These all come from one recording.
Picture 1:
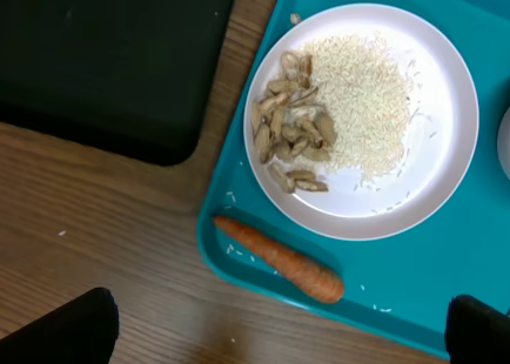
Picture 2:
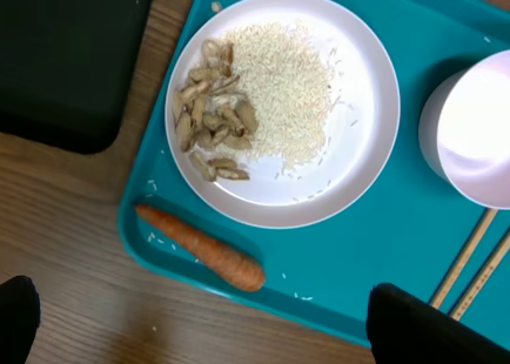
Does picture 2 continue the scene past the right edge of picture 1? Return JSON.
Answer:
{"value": "yes"}
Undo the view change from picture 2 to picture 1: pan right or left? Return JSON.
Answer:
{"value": "right"}
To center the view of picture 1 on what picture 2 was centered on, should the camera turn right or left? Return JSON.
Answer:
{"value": "right"}
